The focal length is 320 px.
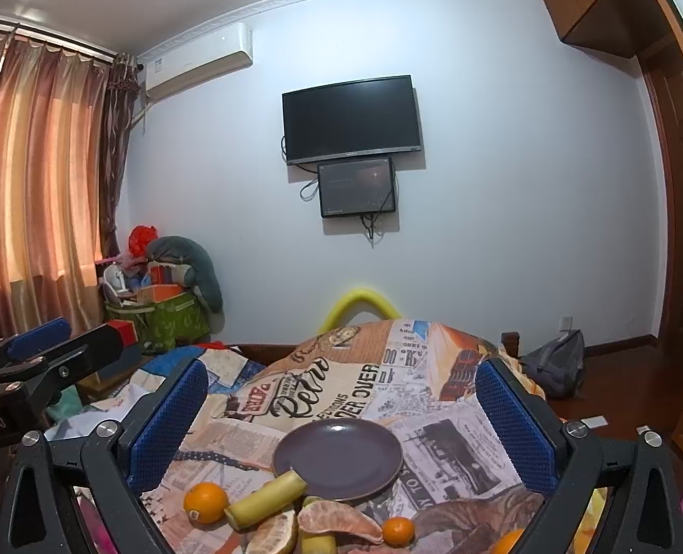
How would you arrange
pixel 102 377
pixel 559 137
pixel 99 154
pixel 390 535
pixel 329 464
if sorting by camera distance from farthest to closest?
pixel 99 154 → pixel 559 137 → pixel 102 377 → pixel 329 464 → pixel 390 535

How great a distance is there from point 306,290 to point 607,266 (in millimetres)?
1894

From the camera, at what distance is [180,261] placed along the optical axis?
5.808 ft

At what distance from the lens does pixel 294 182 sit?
5.718ft

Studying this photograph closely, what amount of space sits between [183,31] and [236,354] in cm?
228.1

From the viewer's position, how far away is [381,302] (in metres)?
1.744

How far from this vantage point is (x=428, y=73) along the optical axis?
147.9 centimetres

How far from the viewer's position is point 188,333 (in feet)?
5.653

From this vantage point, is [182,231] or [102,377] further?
[182,231]

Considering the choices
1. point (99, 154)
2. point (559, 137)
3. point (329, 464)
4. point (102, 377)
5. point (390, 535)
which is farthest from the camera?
point (99, 154)

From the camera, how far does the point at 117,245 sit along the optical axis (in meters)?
1.880

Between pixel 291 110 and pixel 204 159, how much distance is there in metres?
0.668

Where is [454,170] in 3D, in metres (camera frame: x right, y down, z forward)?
(0.604, -0.568, 1.564)

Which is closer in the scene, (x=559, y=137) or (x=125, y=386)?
(x=125, y=386)

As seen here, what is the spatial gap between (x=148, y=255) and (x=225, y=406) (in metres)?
1.640

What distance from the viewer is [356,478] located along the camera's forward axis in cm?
38.9

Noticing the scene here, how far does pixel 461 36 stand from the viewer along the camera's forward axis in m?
1.384

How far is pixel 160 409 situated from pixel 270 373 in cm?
83.5

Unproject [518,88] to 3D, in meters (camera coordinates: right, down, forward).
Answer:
(1.022, -1.080, 1.387)

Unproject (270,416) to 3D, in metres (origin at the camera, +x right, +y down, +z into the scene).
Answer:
(-0.134, 0.266, 0.557)

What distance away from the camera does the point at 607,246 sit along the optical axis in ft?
4.736

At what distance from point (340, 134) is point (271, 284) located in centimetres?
94.9

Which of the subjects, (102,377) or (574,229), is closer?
(102,377)
